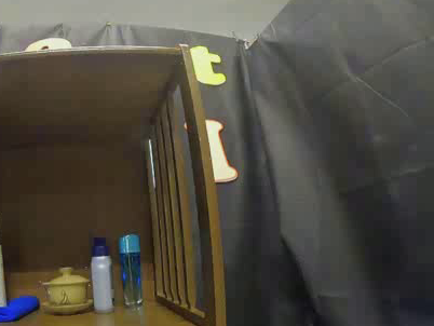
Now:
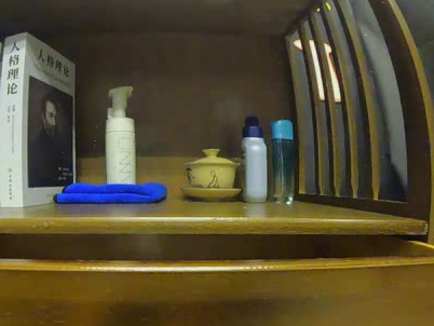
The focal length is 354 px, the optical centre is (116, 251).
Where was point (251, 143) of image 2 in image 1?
[97, 261]
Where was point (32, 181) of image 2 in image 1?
out of view
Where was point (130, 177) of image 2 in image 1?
out of view
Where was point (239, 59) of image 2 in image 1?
[99, 171]
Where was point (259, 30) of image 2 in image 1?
[118, 140]
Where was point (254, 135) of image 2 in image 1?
[100, 254]
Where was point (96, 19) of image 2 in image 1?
out of view
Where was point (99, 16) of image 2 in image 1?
out of view
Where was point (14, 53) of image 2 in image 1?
out of view
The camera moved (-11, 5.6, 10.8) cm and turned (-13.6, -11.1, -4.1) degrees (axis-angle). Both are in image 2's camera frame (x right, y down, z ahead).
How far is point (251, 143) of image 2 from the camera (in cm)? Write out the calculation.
Same point in image 1: (97, 261)
Lens distortion: too large to triangulate
Depth by eye ≈ 45.6 cm
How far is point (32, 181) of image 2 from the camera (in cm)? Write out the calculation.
Same point in image 1: out of view, so can't triangulate
Depth by eye ≈ 43.8 cm
